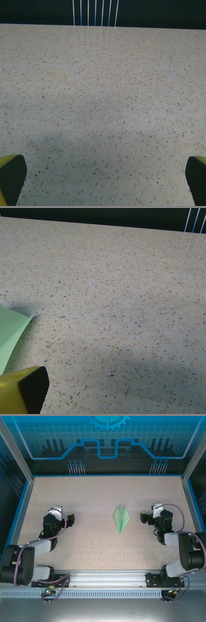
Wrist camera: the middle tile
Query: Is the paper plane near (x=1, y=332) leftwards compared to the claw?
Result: yes
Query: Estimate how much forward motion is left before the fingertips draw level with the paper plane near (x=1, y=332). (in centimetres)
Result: 9.9 cm
